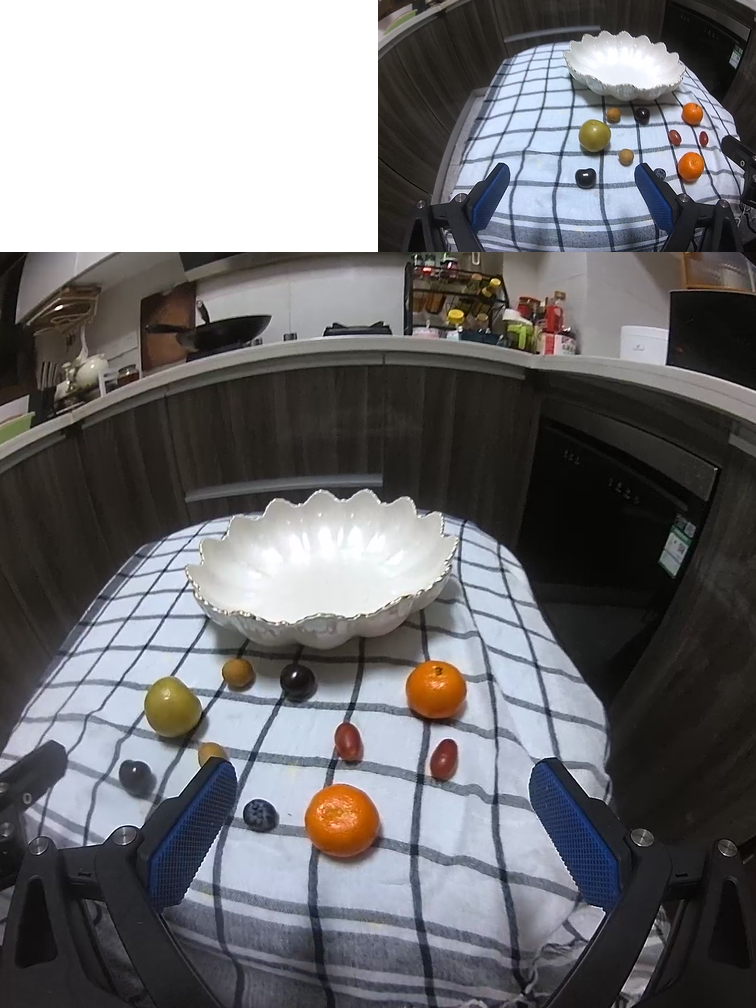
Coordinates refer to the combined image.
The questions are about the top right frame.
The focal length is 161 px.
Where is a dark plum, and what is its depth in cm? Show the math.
Location: (585, 178)
Endpoints: (575, 179), (596, 177)
Size in the image = √((596 − 575)² + (179 − 177)²) = 21 px
Actual size ≈ 2.7 cm
Depth = focal length × actual size ÷ size in the image = 161 × 2.7 ÷ 21 = 20.7 cm
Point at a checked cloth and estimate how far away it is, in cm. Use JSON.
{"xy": [535, 124], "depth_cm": 29.2}
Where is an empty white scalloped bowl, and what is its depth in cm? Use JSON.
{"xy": [626, 66], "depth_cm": 39.9}
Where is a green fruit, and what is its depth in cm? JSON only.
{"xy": [594, 136], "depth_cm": 22.0}
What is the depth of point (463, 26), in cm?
70.5
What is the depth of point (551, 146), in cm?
25.9
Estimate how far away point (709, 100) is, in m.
0.291
